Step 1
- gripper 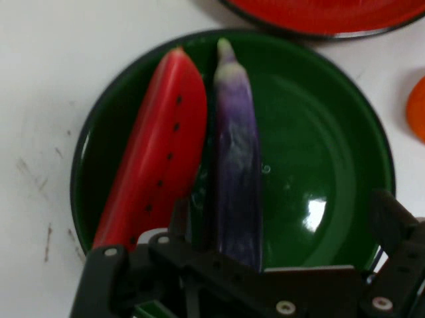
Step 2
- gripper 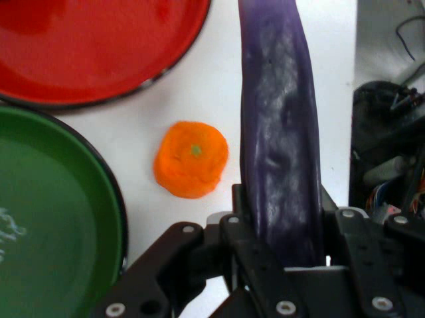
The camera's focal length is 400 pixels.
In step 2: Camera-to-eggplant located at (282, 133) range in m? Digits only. 0.16
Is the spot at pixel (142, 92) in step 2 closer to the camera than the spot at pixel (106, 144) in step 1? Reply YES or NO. NO.
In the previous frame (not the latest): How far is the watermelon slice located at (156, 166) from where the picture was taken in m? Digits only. 0.24
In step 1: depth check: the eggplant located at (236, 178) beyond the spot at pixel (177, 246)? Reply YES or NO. YES.
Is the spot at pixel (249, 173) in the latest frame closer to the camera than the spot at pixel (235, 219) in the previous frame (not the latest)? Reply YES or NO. YES.
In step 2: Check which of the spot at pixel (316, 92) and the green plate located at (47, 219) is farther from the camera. spot at pixel (316, 92)
